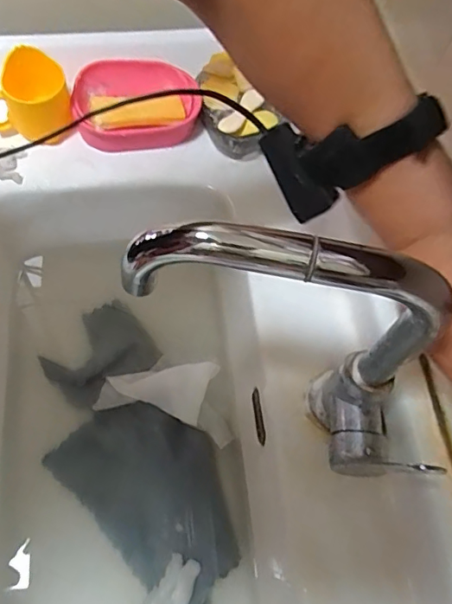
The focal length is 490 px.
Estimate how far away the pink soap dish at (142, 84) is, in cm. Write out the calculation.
Opposite edges: (70, 105), (201, 105)
Physical size: about 16.3 cm
Size in pixels = 201 - 70 = 131 px
Depth = focal length * physical size / size in pixels = 490 * 16.3 / 131 = 61.0 cm
